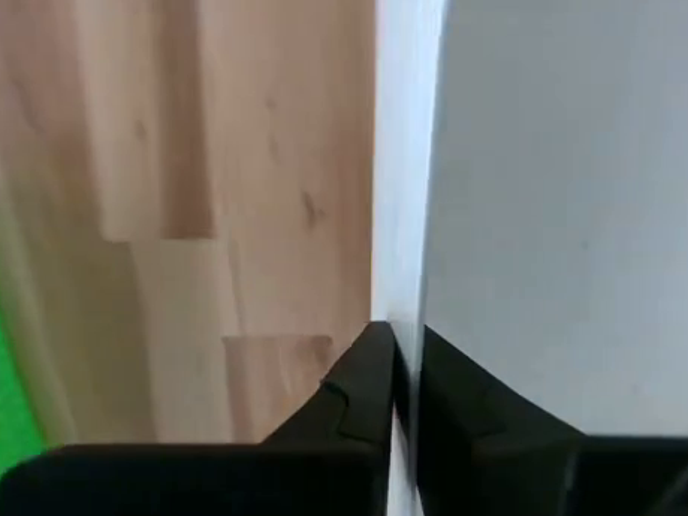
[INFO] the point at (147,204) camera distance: 19.1 cm.
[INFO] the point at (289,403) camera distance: 20.6 cm.
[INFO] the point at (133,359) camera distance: 20.5 cm.
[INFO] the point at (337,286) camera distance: 19.5 cm.
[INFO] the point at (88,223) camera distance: 19.4 cm.
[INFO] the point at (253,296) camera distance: 19.7 cm.
